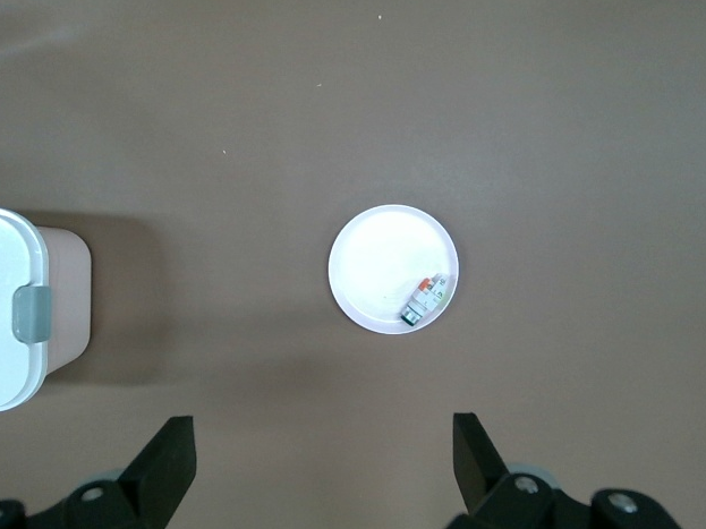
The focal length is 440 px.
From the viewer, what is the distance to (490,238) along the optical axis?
634 millimetres

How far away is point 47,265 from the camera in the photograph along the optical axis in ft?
1.657

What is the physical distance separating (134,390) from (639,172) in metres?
0.809

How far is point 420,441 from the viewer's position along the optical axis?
654 millimetres

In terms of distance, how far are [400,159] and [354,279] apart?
7.30 inches

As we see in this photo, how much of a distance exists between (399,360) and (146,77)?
553 millimetres

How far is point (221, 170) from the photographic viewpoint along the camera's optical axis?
0.635 meters

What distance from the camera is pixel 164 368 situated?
654mm

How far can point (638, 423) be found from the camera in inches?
25.43

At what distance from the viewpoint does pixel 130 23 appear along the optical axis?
0.625m

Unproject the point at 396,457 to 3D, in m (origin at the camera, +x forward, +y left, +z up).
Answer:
(0.656, -0.064, -0.289)

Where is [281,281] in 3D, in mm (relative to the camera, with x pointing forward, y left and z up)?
(644, 105, -25)

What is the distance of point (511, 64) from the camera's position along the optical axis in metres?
0.619

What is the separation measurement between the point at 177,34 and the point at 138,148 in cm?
17.4

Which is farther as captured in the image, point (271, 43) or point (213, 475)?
point (213, 475)

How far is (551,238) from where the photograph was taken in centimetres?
63.2

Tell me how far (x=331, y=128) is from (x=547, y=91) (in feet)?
1.027

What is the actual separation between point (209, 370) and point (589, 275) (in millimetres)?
578

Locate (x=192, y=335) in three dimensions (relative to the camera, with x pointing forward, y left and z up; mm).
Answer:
(651, 239, -106)
